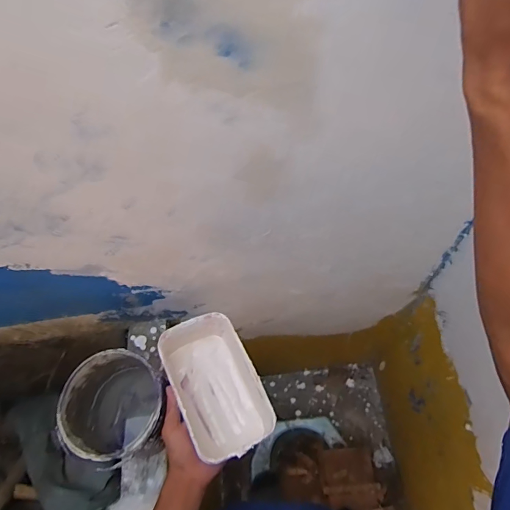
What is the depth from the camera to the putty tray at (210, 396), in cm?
57.2
